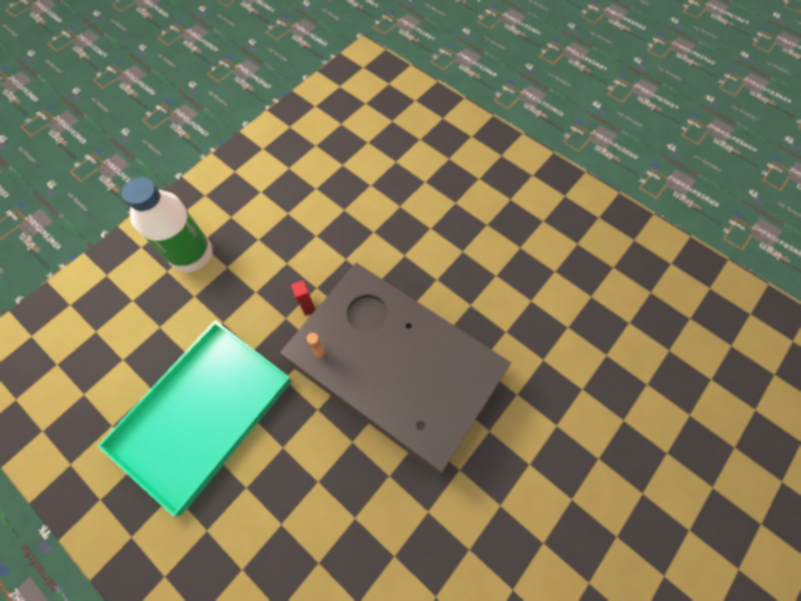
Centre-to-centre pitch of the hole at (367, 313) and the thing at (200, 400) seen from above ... 0.193 m
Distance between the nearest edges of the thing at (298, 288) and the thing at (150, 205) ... 0.126 m
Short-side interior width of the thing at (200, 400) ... 0.102 m
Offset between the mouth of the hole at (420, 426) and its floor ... 0.006 m
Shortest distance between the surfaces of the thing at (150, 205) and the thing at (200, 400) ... 0.079 m
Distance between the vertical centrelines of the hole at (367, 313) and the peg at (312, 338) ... 0.061 m
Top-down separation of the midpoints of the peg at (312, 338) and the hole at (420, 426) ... 0.120 m
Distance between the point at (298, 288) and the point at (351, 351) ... 0.085 m
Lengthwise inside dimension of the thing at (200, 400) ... 0.156 m
